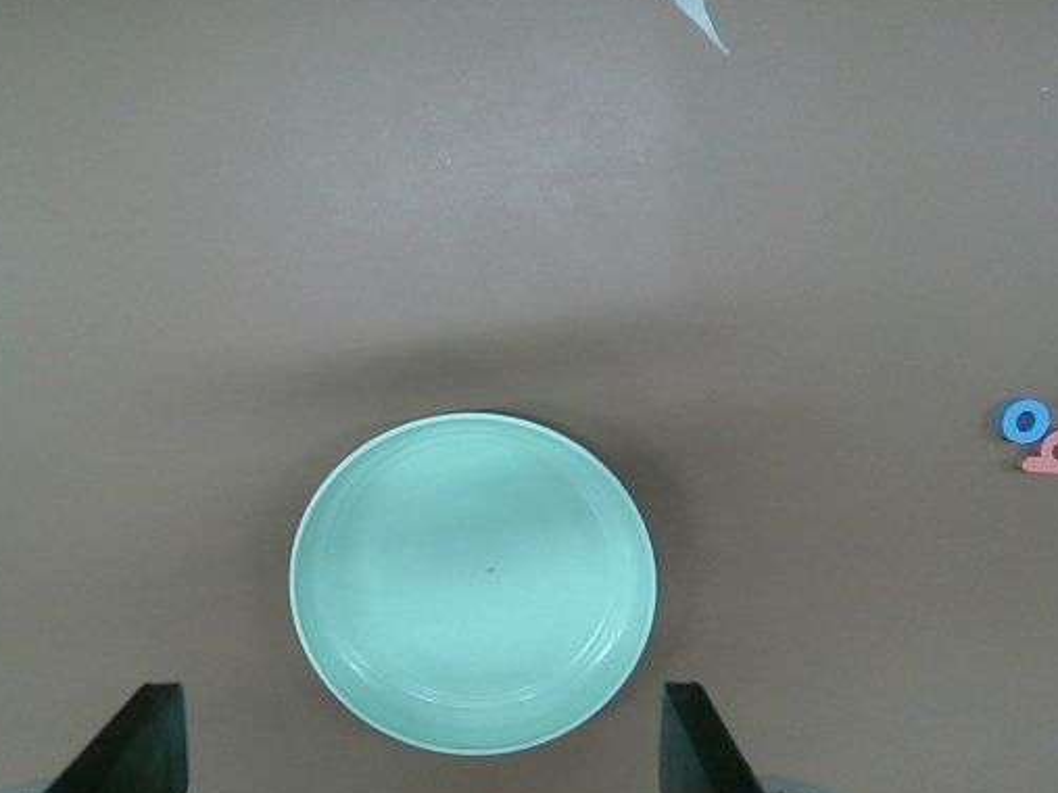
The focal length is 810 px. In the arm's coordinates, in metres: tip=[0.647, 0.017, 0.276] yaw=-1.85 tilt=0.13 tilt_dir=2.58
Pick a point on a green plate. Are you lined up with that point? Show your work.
Green plate: at (472, 579)
Where the gripper would land: (475, 398)
Gap right in the picture ≈ -0.004 m
Gap up in the picture ≈ -0.102 m
Picture right, in the arm's axes = (cos(yaw), sin(yaw)) = (cos(-1.85), sin(-1.85)) = (-0.276, -0.961)
Picture up, in the arm's axes = (-sin(yaw), cos(yaw)) = (0.961, -0.276)
Move = gap right · picture right + gap up · picture up = -0.004 · (-0.276, -0.961) + (-0.102) · (0.961, -0.276) = (-0.097, 0.032) m
New position = tip + move = (0.647, 0.017) + (-0.097, 0.032) = (0.550, 0.049) m
Distance to move = √((-0.097)² + 0.032²) = 0.102 m
Lined up (within 0.02 m)? 0.102 ≥ 0.02, so no
